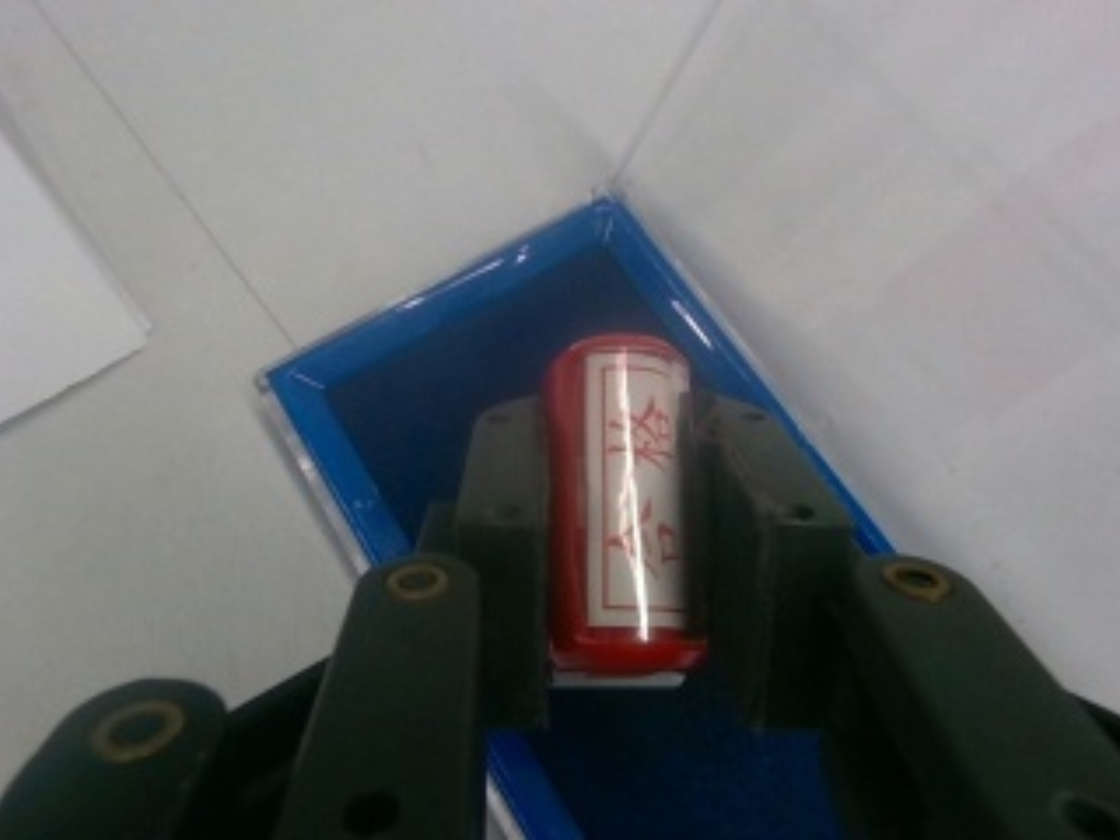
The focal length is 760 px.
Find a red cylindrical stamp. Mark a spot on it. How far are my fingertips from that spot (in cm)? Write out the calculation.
Where the fingertips would meet: at (611, 463), depth ≈ 11.2 cm
Red cylindrical stamp: at (617, 383), depth ≈ 9.5 cm
Ahead = object depth - fingertip depth = 9.5 - 11.2 = -1.7 cm
Right of the fingertips ≈ -0.1 cm
Down from the fingertips ≈ -1.1 cm
Distance = sqrt(ahead^2 + right^2 + down^2) = sqrt((-1.7)^2 + (-0.1)^2 + (-1.1)^2) = 2.0 cm
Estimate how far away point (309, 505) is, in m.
0.155
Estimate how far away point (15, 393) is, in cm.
15.8
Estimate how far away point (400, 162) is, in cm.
18.6
